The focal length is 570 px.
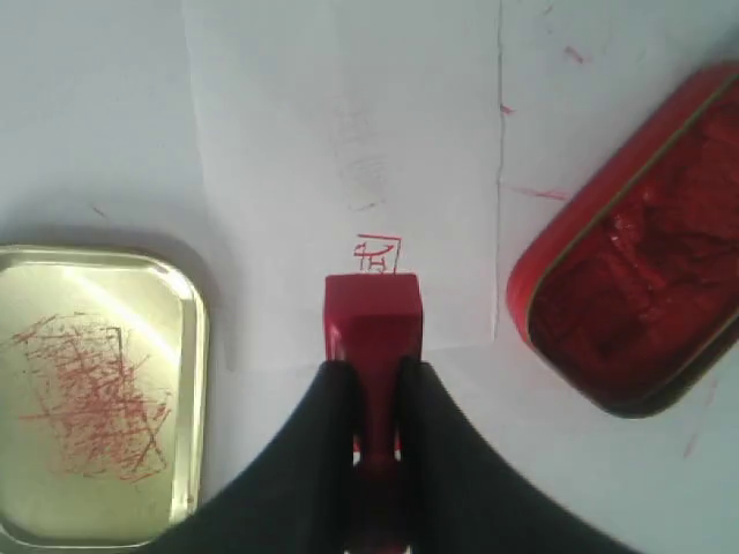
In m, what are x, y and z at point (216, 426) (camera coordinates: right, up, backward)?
(-0.058, -0.067, -0.219)

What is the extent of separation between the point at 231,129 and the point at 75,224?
61mm

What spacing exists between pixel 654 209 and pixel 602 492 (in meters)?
0.132

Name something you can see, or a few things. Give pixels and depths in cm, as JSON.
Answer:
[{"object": "gold tin lid", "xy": [94, 394], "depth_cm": 20.9}, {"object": "small red rectangular imprint", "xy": [378, 253], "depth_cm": 21.0}, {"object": "white paper", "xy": [348, 139], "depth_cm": 19.7}, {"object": "red stamp", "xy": [372, 324], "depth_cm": 11.4}]

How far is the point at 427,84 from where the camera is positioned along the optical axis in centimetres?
19.5

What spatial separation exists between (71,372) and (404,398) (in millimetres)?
155

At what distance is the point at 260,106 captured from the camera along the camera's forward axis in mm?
190

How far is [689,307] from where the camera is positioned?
22.3 centimetres

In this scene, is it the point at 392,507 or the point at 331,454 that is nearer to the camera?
the point at 331,454

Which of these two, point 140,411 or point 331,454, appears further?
point 140,411

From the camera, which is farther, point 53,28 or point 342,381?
point 53,28

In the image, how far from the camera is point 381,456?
0.362 ft

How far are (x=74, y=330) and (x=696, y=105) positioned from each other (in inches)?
8.88

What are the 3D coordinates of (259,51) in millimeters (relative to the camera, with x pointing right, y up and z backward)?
(-35, 65, -185)

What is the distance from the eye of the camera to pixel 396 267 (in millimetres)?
213

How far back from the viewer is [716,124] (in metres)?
0.204

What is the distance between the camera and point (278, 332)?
0.213m

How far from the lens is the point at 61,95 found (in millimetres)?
181
